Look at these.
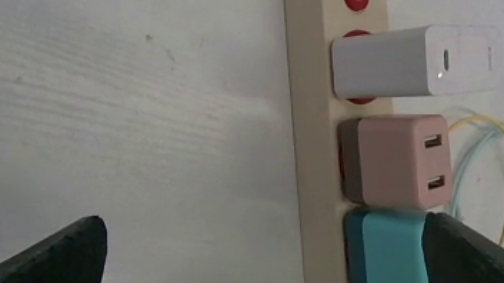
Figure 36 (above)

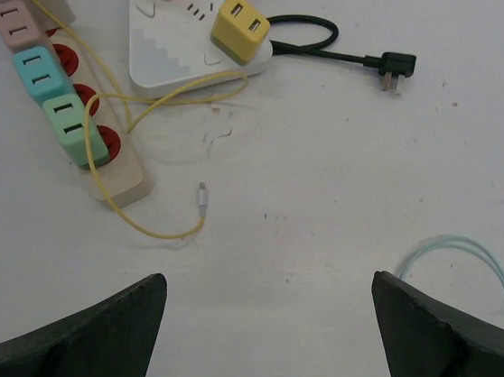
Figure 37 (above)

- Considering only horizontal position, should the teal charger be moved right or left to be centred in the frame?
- Right.
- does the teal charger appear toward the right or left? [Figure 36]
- Right.
